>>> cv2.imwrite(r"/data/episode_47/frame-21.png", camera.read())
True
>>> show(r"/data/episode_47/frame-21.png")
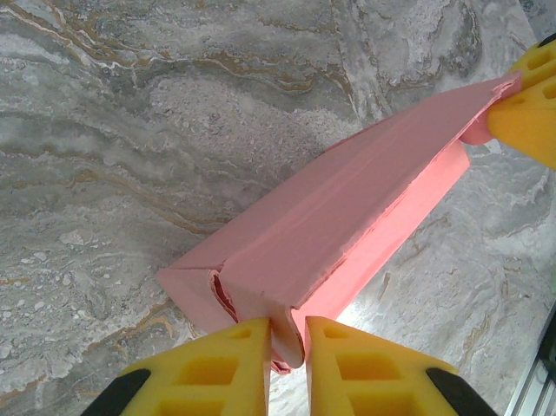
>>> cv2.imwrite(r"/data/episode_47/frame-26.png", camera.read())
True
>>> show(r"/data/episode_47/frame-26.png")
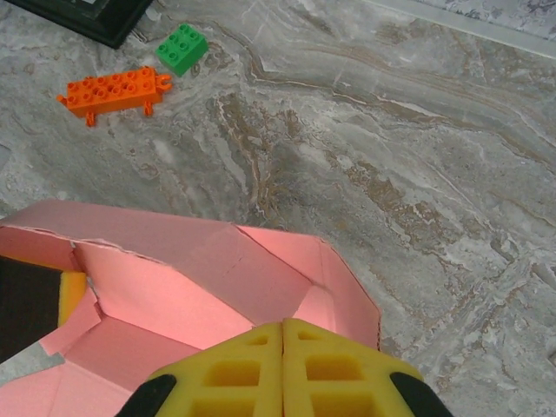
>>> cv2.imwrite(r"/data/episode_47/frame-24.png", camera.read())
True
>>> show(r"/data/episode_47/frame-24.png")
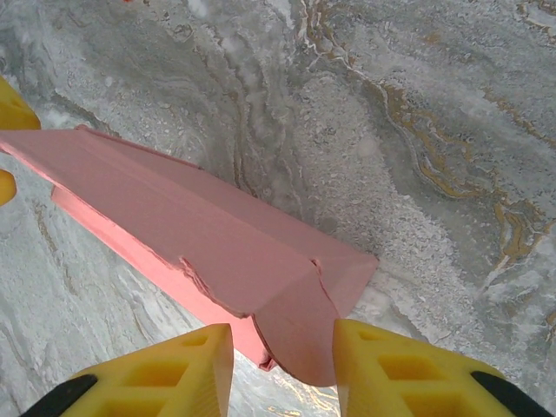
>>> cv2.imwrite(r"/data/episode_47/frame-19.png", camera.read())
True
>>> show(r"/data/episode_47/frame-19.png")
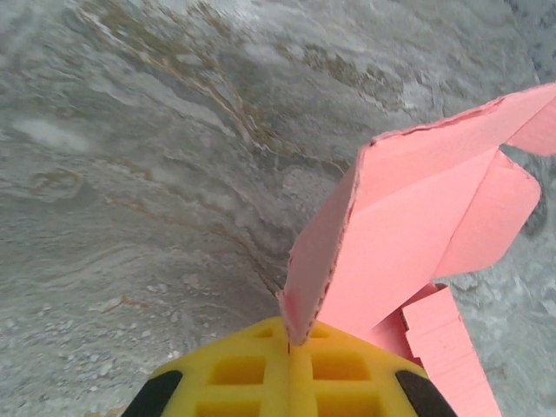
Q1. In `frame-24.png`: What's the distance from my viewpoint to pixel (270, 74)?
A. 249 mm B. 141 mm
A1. A. 249 mm

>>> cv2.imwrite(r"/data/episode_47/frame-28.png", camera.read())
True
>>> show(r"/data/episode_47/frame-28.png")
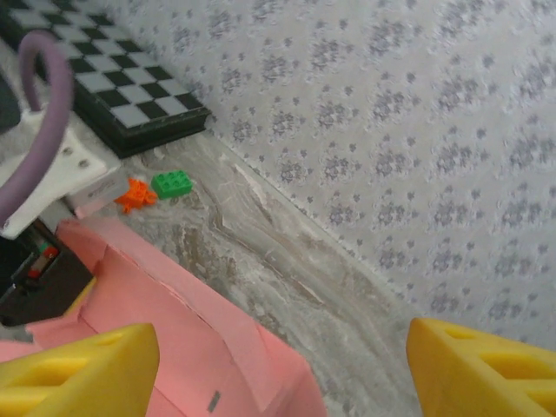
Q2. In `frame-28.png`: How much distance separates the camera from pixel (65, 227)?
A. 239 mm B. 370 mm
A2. A. 239 mm

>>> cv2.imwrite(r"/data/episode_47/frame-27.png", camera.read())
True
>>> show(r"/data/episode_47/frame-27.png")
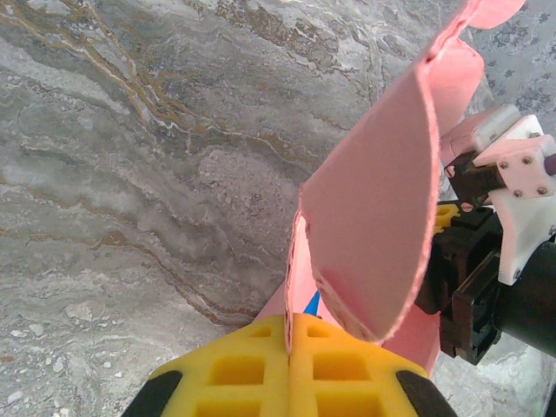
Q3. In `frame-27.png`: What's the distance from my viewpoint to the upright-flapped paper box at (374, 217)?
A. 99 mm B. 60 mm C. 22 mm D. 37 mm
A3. B. 60 mm

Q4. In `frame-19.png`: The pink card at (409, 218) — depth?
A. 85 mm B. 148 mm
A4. B. 148 mm

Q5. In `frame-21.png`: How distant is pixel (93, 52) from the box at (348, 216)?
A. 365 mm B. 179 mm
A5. B. 179 mm

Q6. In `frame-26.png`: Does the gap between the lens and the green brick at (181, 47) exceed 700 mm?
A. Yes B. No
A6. B. No

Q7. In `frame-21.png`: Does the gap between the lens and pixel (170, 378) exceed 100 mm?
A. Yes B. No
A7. B. No

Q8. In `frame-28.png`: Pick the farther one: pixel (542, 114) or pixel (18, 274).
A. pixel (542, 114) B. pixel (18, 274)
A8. A. pixel (542, 114)

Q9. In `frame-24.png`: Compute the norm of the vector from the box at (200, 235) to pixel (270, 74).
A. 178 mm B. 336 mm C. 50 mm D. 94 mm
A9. A. 178 mm

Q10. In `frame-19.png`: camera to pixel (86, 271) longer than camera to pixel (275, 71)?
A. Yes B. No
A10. B. No

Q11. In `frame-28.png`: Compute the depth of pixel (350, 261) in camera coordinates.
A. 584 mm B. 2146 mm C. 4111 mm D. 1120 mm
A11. A. 584 mm

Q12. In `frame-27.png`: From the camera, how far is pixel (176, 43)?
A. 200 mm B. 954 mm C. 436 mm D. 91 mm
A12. A. 200 mm

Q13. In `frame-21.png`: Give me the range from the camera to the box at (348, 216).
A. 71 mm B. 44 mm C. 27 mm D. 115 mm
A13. D. 115 mm

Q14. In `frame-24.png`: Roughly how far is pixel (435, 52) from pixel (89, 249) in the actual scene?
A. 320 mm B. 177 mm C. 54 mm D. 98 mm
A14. A. 320 mm

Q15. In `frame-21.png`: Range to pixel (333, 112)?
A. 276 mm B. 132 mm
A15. A. 276 mm

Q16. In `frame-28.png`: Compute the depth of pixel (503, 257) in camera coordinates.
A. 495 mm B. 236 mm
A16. A. 495 mm

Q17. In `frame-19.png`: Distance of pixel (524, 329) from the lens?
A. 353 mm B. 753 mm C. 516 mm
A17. A. 353 mm

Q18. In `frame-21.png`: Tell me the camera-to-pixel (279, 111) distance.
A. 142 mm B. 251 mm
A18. B. 251 mm

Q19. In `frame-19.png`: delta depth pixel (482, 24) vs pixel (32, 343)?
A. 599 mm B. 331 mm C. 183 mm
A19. B. 331 mm

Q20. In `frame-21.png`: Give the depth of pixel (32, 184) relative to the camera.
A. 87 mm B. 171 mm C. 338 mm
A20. B. 171 mm

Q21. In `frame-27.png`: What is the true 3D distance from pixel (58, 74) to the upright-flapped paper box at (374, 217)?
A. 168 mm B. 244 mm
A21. A. 168 mm

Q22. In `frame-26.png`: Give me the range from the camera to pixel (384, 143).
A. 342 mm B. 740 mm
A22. A. 342 mm

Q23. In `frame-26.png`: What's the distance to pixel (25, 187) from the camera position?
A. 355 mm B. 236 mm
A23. A. 355 mm

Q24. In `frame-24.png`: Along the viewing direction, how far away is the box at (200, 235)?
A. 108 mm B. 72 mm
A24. A. 108 mm

